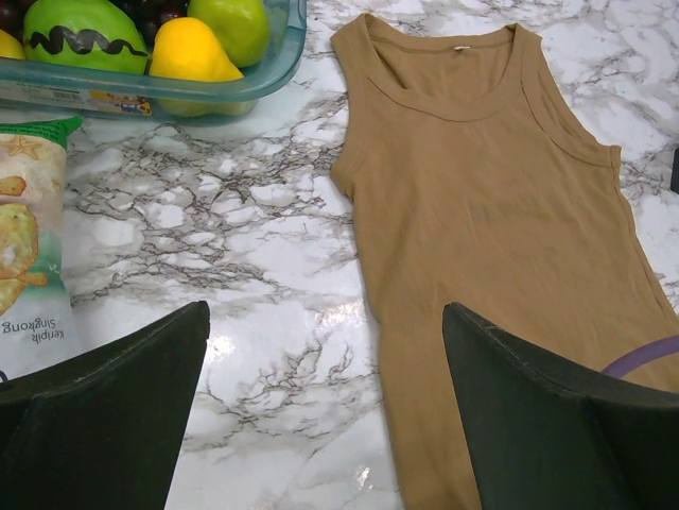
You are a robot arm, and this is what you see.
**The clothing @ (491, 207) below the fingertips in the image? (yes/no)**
No.

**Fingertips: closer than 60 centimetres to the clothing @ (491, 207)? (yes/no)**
yes

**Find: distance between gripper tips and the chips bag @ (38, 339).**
19.7 centimetres from the fingertips.

